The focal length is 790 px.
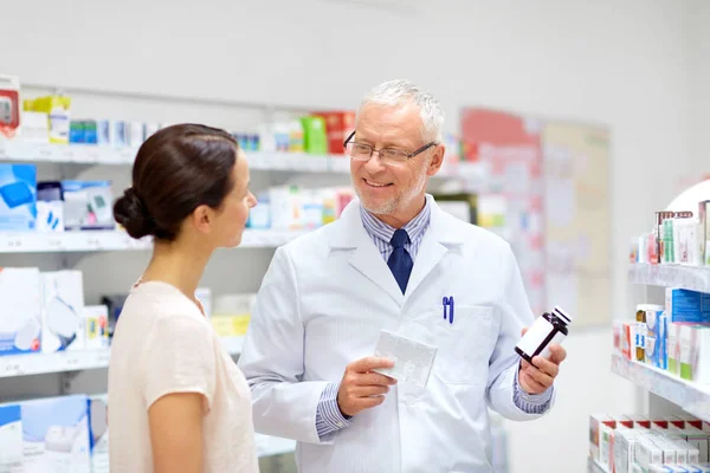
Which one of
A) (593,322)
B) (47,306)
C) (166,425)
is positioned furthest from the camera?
(593,322)

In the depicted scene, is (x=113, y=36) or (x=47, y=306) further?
(x=113, y=36)

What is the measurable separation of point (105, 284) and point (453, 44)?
282 cm

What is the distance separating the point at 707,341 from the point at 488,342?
62 centimetres

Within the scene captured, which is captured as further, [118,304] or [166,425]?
[118,304]

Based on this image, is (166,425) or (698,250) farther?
(698,250)

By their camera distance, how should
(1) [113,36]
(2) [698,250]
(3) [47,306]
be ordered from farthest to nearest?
(1) [113,36] > (3) [47,306] > (2) [698,250]

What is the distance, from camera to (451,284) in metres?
2.31

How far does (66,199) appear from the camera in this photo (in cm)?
337

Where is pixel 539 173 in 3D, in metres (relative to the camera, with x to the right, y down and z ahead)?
(1.36, -0.47, 5.80)

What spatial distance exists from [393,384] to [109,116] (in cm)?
255

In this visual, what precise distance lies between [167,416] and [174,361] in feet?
0.33

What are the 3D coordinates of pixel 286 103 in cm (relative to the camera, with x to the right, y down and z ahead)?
(-40, -78, 462)

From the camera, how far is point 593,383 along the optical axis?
6062 mm

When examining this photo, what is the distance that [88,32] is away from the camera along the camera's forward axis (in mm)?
3941

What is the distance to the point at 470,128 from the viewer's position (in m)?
5.41

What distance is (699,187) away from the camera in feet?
7.56

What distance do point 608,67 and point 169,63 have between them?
3.58 m

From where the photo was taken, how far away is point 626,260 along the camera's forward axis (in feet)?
20.5

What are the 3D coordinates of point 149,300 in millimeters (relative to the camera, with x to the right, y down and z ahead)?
(-399, 125, 1524)

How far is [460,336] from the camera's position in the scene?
2.27 meters

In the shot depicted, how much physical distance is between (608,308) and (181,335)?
526cm

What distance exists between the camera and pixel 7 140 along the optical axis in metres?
3.17
